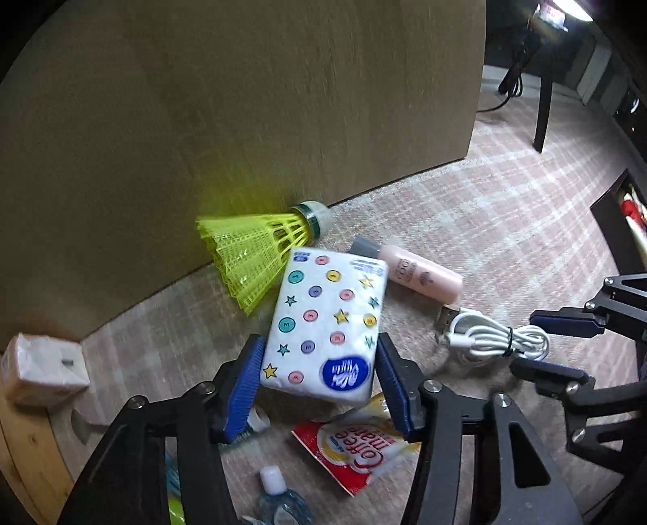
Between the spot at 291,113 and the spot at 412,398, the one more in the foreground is the spot at 412,398.
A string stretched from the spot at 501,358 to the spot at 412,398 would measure 11.2 cm.
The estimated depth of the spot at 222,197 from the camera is 11.8 cm.
